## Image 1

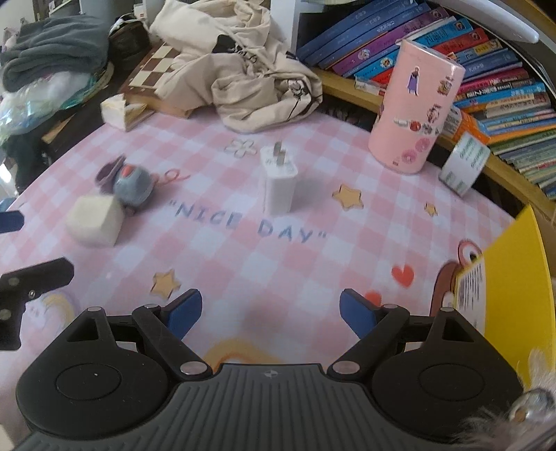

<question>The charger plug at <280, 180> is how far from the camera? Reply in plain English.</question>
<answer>About 21.5 centimetres from the camera.</answer>
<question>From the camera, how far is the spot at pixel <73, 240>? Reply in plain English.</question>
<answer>It's 21.9 centimetres away.</answer>
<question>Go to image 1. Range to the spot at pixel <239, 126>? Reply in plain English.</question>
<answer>32.6 centimetres from the camera.</answer>
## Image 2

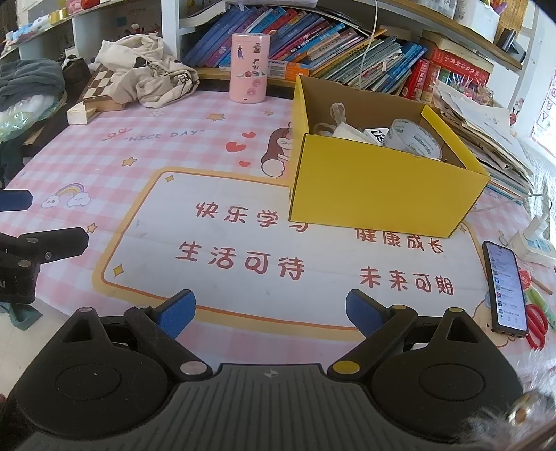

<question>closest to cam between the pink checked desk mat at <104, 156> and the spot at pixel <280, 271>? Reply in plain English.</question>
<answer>The spot at pixel <280, 271> is closest.</answer>
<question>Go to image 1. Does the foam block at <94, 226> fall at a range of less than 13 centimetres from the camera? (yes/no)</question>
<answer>No</answer>
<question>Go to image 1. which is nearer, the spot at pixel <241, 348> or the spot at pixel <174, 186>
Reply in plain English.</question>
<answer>It looks like the spot at pixel <241, 348> is nearer.</answer>
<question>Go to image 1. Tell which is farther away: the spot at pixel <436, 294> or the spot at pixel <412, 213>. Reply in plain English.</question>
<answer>That's the spot at pixel <412, 213>.</answer>
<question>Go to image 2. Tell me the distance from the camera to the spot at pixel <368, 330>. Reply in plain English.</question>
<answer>Around 10.5 centimetres.</answer>
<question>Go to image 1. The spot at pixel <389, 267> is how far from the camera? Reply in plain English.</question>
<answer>Looks like 22.5 centimetres.</answer>
